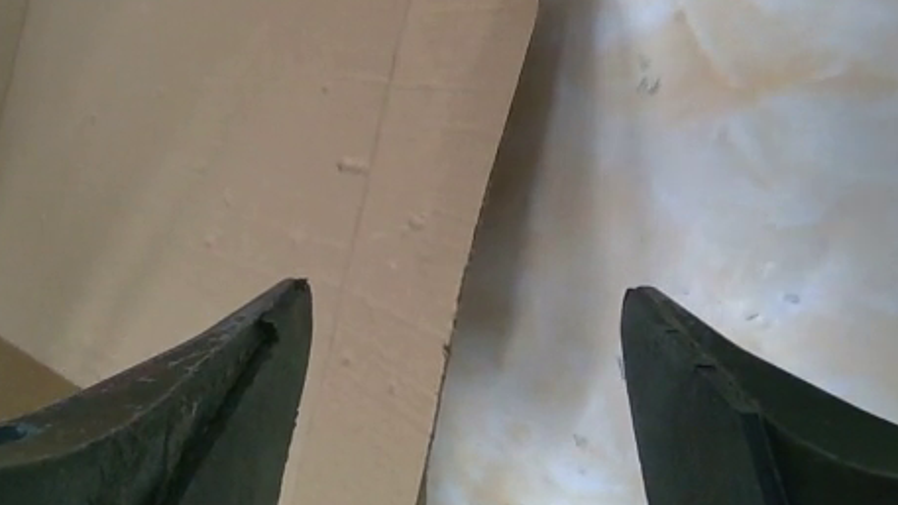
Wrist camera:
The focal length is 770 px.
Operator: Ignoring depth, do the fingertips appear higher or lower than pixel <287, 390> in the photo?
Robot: The fingertips are higher in the photo.
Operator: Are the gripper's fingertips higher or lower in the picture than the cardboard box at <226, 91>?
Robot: In the picture, the gripper's fingertips appear lower than the cardboard box at <226, 91>.
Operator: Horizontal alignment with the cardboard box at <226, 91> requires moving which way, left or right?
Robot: Horizontally, the cardboard box at <226, 91> is offset from the gripper to the left.
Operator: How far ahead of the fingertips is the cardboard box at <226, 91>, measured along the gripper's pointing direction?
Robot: Projected onto the approach axis, the distance from the fingertips to the cardboard box at <226, 91> comes to 13.2 cm.
